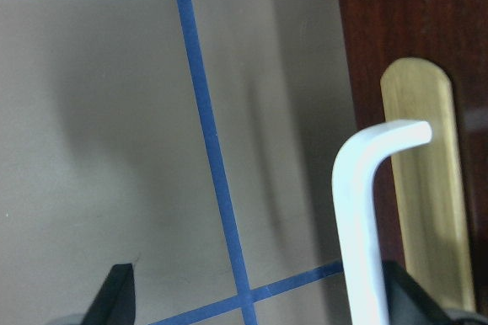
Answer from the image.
the white handle at (359, 157) L-R distance from jaws - right: 3.4 cm
the white handle at (359, 157) distance from lens - 13.1 cm
